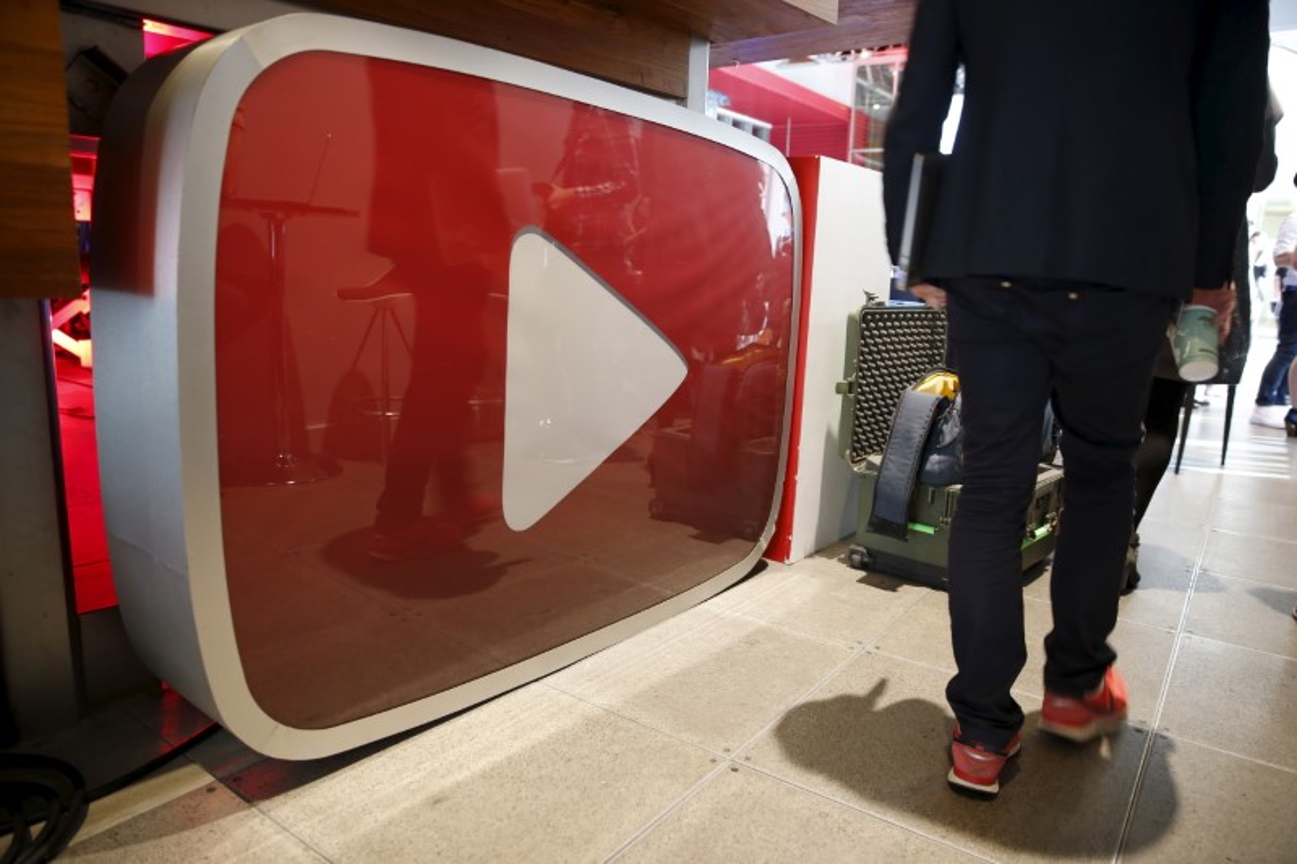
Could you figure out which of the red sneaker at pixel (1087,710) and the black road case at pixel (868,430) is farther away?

The black road case

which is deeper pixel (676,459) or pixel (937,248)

Pixel (676,459)

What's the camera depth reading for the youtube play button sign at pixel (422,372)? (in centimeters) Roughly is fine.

Approx. 157cm

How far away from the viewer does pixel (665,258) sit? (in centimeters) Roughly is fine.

Approx. 198cm

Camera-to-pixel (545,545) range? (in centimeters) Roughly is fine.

Approx. 183cm

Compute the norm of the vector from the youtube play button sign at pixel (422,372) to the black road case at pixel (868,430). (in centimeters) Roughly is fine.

Approx. 136cm

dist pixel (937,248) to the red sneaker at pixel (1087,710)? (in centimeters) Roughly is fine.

Approx. 78cm

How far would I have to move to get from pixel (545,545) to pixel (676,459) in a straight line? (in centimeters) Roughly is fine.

Approx. 40cm

